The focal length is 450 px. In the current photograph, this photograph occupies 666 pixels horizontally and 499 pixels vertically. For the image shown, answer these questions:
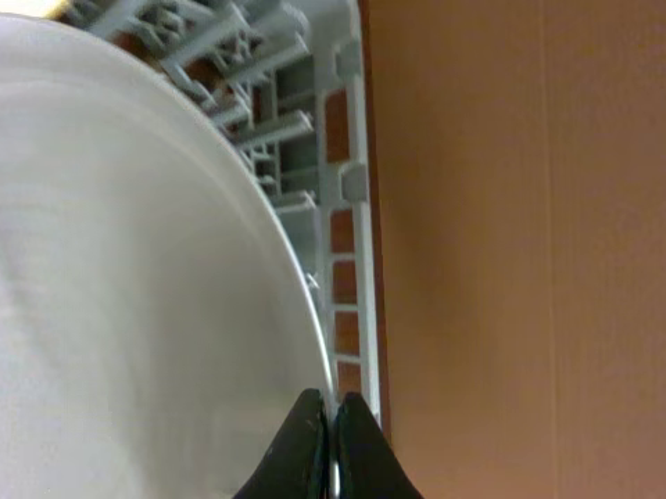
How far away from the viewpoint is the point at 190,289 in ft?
0.479

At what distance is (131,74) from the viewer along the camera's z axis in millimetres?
130

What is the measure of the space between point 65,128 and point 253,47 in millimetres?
248

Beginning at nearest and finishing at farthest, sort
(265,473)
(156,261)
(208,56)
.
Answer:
(265,473)
(156,261)
(208,56)

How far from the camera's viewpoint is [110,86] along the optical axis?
0.437 feet

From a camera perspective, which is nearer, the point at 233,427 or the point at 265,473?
the point at 265,473

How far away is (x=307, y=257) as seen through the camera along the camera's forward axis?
35.0cm

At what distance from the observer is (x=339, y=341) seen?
1.139ft

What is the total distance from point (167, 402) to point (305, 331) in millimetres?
58

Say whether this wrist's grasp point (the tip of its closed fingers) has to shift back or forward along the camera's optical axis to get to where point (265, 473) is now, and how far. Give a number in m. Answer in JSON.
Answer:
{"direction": "back", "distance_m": 0.034}

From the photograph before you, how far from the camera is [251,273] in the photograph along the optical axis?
0.455ft

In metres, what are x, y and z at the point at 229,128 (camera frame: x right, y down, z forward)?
(-0.082, -0.096, 0.355)

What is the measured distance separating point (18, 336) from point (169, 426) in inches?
2.34

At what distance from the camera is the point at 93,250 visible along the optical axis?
14.8 cm

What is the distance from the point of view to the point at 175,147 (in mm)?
135

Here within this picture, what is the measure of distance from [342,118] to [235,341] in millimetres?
251

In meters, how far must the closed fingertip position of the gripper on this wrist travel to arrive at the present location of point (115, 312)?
0.092

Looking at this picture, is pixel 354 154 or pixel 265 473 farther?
pixel 354 154

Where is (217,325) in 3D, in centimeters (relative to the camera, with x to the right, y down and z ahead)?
(-3.8, 2.5, 14.6)

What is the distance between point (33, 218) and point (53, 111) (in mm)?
36

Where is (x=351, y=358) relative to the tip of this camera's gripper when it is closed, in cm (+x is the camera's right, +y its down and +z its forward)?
(1.6, 4.8, 24.6)

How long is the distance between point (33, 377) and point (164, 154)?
3.50 inches

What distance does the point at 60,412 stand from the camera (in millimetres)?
151

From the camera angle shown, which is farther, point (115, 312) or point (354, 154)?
point (354, 154)

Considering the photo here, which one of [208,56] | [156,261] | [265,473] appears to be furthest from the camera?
[208,56]

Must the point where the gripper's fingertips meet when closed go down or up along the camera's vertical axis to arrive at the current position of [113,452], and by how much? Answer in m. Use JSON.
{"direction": "down", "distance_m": 0.036}

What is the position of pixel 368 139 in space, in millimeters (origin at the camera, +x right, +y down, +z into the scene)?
(28, -87, 355)
